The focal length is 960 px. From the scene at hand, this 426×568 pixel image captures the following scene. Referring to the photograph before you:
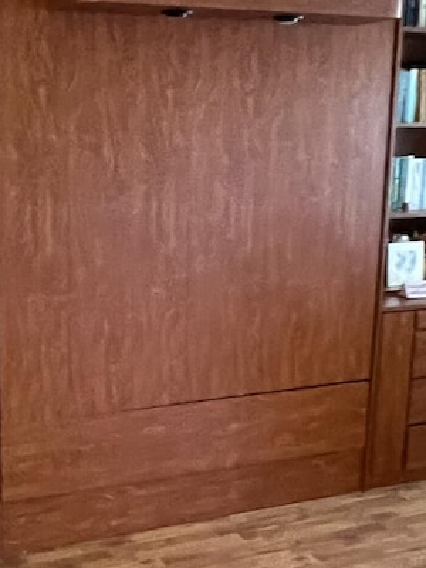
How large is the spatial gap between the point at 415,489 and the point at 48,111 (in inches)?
82.5

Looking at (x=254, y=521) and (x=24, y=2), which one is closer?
(x=24, y=2)

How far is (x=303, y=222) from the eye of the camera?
3.47m

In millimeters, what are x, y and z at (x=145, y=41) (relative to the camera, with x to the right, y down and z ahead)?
(-217, -765, 3097)

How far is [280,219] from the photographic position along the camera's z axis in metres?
3.42

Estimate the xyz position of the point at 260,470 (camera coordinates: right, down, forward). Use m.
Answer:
(0.18, 0.70, 3.56)

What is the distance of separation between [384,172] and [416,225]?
0.68m

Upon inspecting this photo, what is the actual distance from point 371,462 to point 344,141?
49.3 inches

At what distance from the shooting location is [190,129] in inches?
126

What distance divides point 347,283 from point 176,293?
2.31 ft

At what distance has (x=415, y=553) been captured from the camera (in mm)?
3311

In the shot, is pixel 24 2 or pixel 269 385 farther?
pixel 269 385

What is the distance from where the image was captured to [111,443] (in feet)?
10.6

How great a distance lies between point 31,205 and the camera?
2.99 metres

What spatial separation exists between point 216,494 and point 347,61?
5.29 feet

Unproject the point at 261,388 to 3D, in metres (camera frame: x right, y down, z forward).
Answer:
(0.18, 0.38, 3.49)

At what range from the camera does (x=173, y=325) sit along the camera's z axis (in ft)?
10.8

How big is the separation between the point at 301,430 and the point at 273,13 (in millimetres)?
1488

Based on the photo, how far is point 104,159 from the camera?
10.1 ft

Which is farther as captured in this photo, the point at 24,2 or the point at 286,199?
the point at 286,199

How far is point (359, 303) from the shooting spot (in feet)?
12.0
